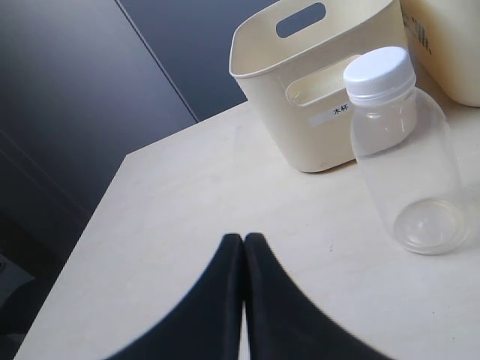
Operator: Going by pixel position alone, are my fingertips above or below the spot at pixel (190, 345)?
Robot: above
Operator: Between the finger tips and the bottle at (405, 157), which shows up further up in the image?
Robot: the bottle at (405, 157)
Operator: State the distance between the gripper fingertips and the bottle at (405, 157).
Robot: 7.1 in
